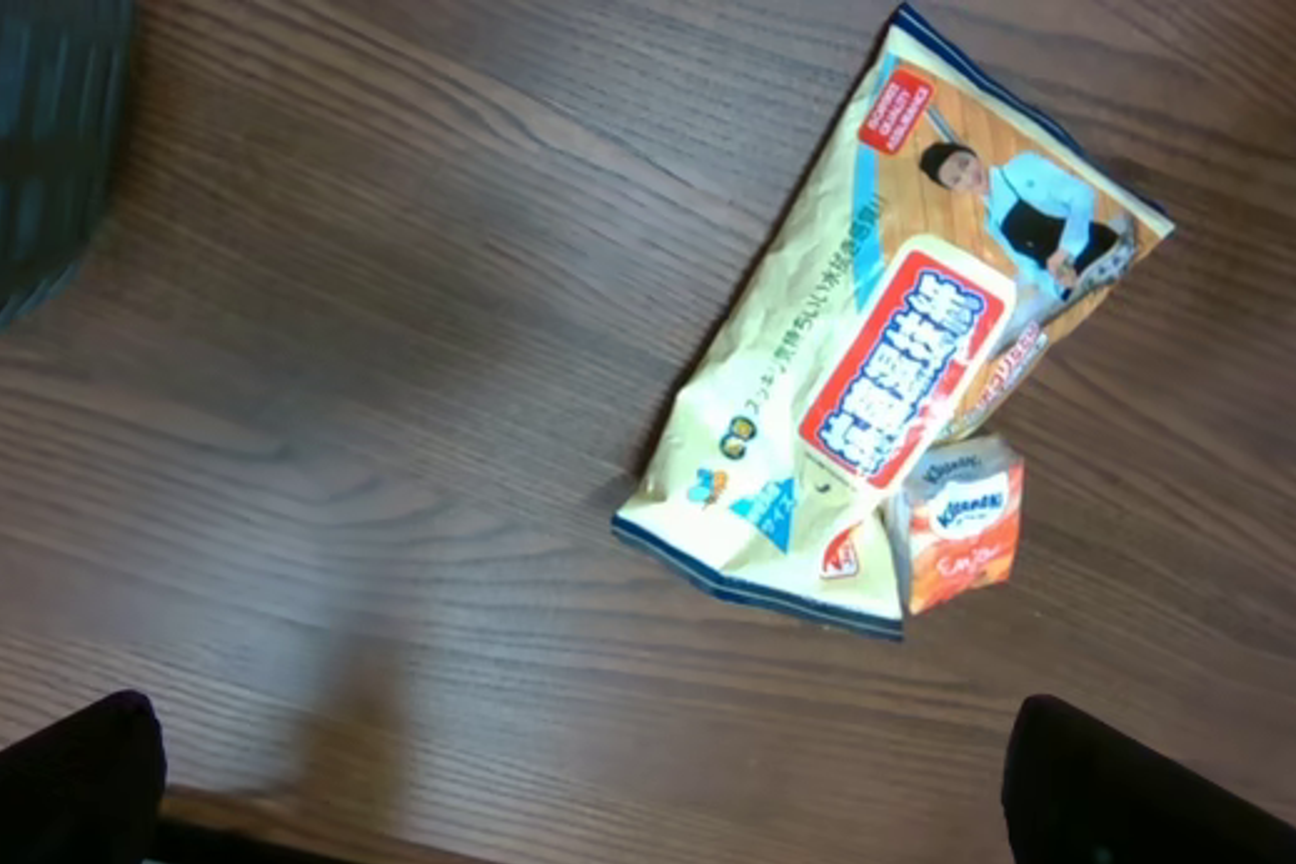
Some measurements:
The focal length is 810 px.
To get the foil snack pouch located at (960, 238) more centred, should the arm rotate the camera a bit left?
no
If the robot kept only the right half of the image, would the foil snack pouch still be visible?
yes
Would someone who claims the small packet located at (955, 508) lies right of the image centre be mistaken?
no
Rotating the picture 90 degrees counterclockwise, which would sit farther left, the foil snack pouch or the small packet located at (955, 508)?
the foil snack pouch
